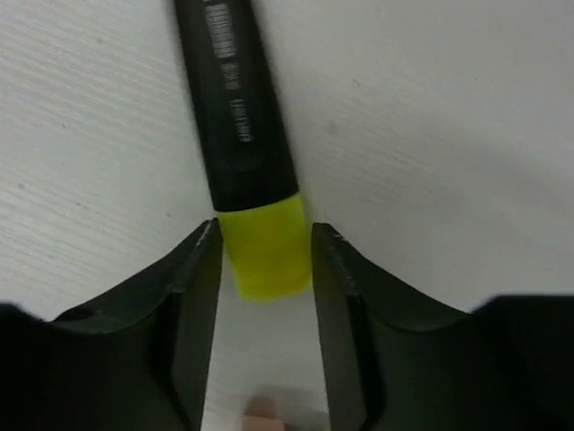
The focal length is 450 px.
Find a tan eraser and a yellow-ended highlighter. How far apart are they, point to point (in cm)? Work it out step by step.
Tan eraser: at (258, 424), depth ≈ 16.6 cm
Yellow-ended highlighter: at (252, 180), depth ≈ 13.3 cm
Difference across the image ≈ 9.1 cm
Depth difference = 16.6 - 13.3 = 3.3 cm
Total distance = sqrt(difference across the image^2 + depth difference^2) = sqrt(9.1^2 + 3.3^2) = 9.7 cm
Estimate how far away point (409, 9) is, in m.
0.136
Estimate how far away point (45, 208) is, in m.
0.146
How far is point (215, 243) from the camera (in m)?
0.135
